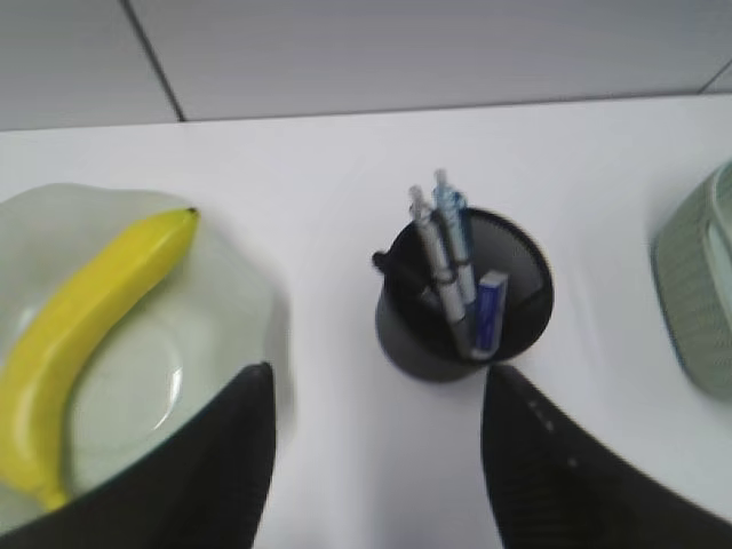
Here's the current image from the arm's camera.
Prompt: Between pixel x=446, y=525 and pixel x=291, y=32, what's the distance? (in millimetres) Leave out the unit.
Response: 300

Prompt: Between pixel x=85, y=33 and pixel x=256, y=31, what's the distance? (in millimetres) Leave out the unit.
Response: 94

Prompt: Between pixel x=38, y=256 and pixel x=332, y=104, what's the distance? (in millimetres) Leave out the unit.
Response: 212

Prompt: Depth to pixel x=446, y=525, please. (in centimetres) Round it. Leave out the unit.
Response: 33

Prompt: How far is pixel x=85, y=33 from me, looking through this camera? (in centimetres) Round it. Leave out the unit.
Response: 32

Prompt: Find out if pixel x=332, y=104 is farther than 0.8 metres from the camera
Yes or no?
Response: No

